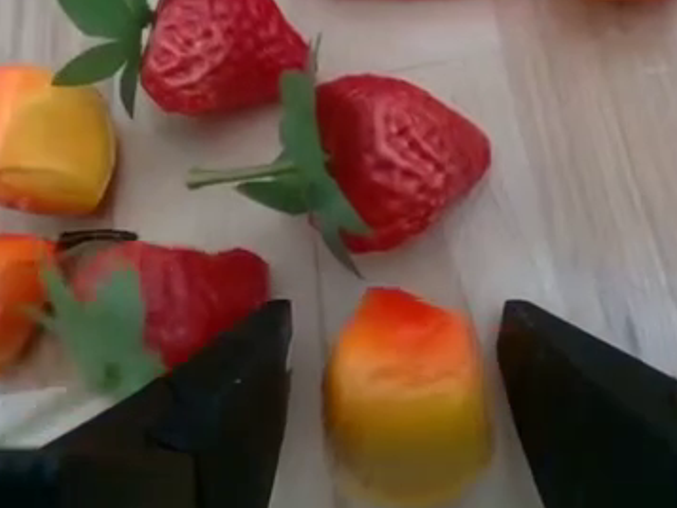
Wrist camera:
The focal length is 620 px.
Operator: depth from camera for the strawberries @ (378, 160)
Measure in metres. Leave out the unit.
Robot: 0.097
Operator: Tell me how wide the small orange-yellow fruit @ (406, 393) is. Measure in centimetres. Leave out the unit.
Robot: 2.4
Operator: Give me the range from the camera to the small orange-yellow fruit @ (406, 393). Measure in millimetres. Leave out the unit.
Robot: 87
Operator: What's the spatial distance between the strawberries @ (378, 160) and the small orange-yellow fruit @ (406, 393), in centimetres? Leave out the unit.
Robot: 3.6
